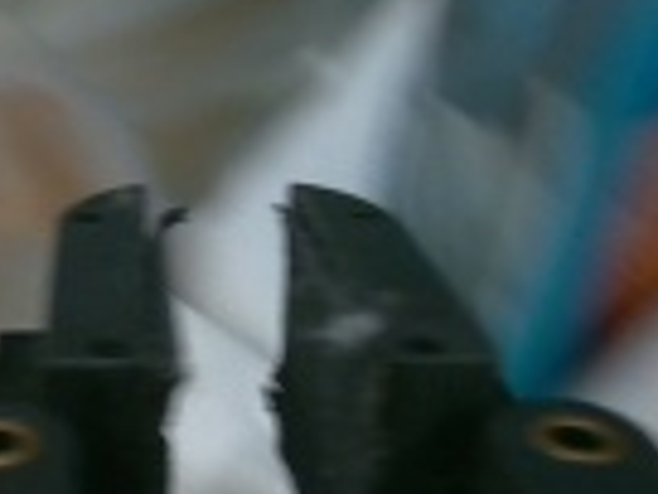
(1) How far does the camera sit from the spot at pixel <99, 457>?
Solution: About 7.8 cm
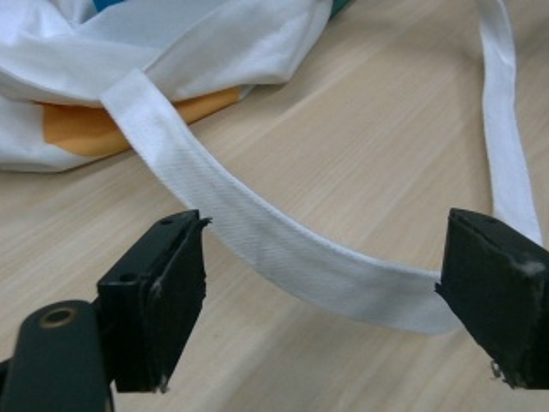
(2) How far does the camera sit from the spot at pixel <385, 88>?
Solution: About 23.6 cm
